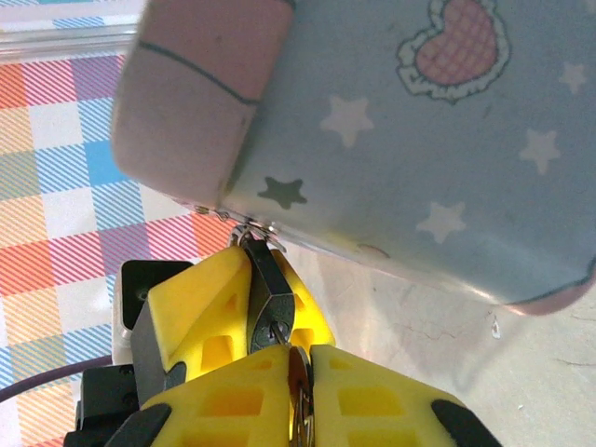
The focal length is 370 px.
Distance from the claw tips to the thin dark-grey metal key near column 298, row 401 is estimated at 20 mm.
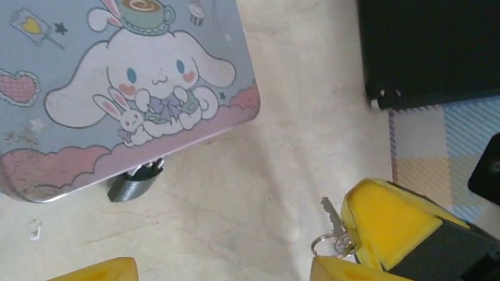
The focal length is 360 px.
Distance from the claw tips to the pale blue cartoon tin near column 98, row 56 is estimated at 129 mm.
